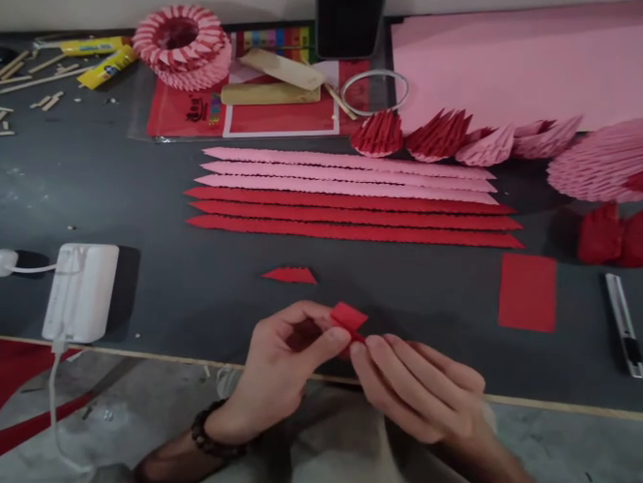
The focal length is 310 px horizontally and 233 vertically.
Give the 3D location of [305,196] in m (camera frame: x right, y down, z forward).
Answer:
(-0.021, -0.075, 0.372)

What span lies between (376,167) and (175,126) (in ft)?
0.91

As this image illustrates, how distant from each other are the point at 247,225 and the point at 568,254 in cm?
35.8

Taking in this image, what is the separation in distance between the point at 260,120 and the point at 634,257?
454 millimetres

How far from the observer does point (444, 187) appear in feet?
1.20

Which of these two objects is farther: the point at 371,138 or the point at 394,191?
the point at 394,191

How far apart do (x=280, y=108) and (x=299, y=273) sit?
282mm

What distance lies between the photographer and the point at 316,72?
35.9cm

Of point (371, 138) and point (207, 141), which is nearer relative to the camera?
point (371, 138)

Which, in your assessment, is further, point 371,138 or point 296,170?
point 296,170

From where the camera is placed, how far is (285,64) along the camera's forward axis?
0.36 m

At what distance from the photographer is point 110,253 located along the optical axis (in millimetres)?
364

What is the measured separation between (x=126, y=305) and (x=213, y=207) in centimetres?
20.0

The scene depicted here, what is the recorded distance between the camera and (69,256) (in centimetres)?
35.0

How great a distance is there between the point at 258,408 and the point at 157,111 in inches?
18.30

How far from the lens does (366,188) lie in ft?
1.22

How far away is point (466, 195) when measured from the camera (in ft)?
1.20

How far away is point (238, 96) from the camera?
369 mm

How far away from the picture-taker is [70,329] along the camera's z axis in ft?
1.16

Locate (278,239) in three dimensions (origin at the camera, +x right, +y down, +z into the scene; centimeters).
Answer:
(-5.3, -0.6, 37.2)

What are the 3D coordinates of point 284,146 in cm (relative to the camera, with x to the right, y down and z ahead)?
(-4.8, -16.4, 37.2)
